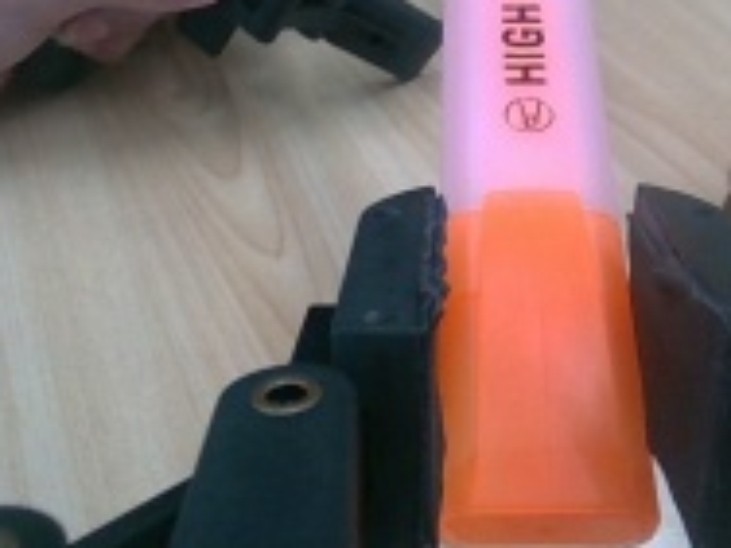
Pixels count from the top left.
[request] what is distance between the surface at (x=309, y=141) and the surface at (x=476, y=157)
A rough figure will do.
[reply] 18 cm
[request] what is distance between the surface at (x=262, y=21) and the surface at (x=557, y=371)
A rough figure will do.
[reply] 19 cm
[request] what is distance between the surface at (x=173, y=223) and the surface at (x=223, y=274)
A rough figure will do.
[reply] 3 cm
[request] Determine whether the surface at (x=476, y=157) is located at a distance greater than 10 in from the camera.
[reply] no
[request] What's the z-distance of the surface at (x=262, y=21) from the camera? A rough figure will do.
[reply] 25 cm
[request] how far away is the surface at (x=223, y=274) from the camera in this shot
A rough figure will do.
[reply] 25 cm
